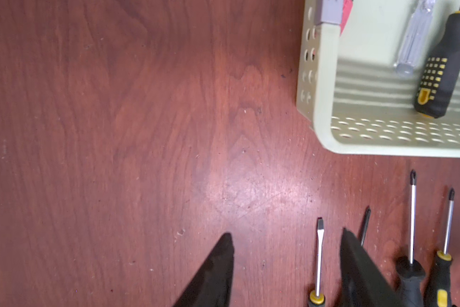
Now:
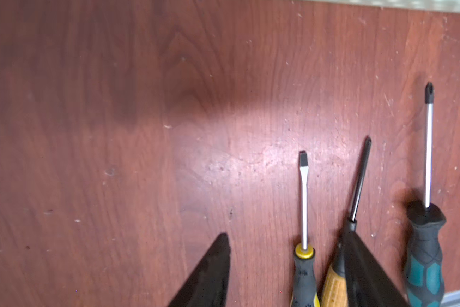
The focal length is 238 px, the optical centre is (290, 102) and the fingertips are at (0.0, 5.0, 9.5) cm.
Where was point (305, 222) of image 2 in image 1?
[319, 274]
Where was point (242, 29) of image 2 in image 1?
[285, 132]
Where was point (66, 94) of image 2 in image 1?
[161, 176]
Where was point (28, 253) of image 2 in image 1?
[111, 295]
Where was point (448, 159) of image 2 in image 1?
[427, 223]
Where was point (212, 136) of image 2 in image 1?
[256, 206]
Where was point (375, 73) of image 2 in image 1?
[374, 160]
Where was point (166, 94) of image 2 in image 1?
[228, 176]
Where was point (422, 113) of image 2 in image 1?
[407, 190]
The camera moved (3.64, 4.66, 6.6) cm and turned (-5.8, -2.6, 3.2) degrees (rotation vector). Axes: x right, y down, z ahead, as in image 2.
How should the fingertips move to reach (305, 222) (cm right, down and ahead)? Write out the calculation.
Match in image 1: (319, 274)
Lens distortion: small
With the camera's turn undone = (319, 274) rotated by (5.8, 2.6, -3.2) degrees = (336, 239)
Shift in x = 336 − 305 = 31 px
Pixels from centre = 336 − 290 = 46 px
Depth = (focal length × move right − pixels from centre × move ahead) / shift = (238 × 3.64 − 46 × 6.6) / 31 = (866.32 − 303.6) / 31 = 562.72 / 31 = 18.2 cm
Right of the camera ≈ 1.2 cm
Down from the camera ≈ 8.5 cm
From the fingertips = (right, down, depth) − fingertips = (1.2, 8.5, 18.2) − (0.0, 5.0, 9.5) = (1.2, 3.5, 8.7) cm
Is that point where the fingertips would close? no
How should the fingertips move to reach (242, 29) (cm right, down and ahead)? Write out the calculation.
Match in image 1: (285, 132)
Lens distortion: small, but non-square pixels can throw off triangulation
Estimated depth ≈ 15.0 cm
Right of the camera ≈ -3.0 cm
Down from the camera ≈ -4.3 cm
From the fingertips = (right, down, depth) − fingertips = (-3.0, -4.3, 15.0) − (0.0, 5.0, 9.5) = (-3.0, -9.3, 5.5) cm
Is that point where the fingertips would close? no
